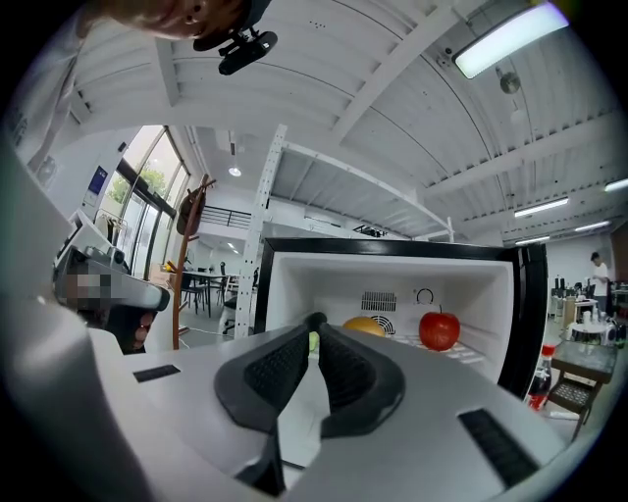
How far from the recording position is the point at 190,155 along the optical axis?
12.391ft

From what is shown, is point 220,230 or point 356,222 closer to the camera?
point 356,222

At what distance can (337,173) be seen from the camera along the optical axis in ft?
2.772

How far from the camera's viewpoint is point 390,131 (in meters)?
1.336

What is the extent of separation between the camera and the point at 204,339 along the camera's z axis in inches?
59.78

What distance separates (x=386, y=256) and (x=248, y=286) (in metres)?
0.503

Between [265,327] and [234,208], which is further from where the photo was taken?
[234,208]

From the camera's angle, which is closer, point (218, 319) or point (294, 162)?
point (294, 162)

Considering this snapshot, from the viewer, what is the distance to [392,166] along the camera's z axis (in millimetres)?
1868

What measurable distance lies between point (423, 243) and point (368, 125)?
187.5 centimetres

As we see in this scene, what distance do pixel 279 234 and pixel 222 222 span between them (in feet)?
21.301

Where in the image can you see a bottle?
[542, 377]

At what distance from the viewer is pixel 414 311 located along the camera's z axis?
12.57 inches

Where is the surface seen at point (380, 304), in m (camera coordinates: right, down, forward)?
(0.167, 0.135, 0.348)

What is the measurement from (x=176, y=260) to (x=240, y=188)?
4076 millimetres

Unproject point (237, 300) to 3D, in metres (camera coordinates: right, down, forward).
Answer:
(-0.291, 0.187, 0.512)

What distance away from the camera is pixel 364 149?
1678 mm

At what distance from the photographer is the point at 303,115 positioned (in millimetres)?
1280
